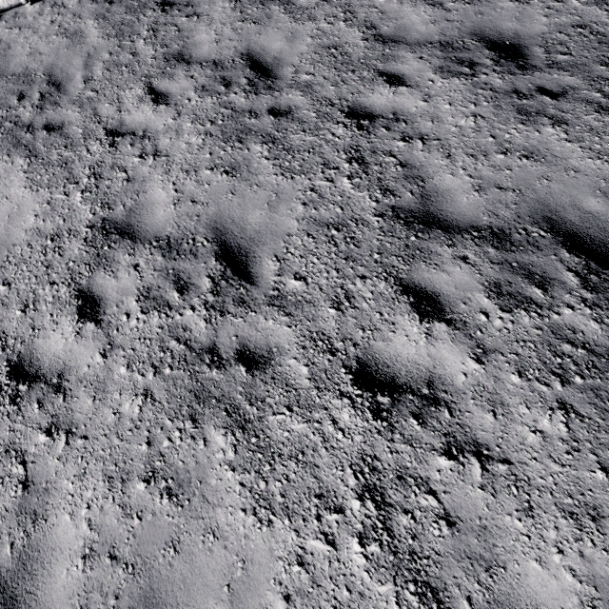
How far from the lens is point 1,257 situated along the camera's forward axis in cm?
447

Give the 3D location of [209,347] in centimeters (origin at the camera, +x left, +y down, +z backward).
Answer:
(108, 50, -349)

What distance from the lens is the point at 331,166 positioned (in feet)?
14.5

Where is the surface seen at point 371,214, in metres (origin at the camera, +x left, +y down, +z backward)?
(-0.88, -1.17, -3.97)

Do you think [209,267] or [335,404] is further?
[209,267]

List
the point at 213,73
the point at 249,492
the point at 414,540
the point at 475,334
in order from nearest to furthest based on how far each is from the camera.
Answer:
the point at 414,540
the point at 249,492
the point at 475,334
the point at 213,73

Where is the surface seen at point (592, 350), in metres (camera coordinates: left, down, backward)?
(-2.79, 0.45, -2.95)

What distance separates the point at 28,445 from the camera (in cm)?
332

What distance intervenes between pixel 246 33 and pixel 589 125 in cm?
620

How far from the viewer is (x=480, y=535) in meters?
2.49

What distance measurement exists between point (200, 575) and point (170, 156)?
5.37 meters

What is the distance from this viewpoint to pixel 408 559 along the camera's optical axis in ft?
8.19

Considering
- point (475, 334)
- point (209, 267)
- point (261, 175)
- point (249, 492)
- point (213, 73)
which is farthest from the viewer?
point (213, 73)

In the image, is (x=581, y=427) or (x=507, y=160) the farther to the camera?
(x=507, y=160)

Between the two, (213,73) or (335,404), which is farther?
(213,73)

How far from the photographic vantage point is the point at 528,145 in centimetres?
416

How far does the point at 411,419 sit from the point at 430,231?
2232 millimetres

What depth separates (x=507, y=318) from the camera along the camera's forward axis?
318 centimetres

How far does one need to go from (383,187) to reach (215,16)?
5.92 metres

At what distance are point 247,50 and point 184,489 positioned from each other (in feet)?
24.0

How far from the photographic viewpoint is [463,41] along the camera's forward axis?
5359 mm

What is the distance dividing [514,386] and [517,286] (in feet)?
3.66

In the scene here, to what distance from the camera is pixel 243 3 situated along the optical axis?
6.58m
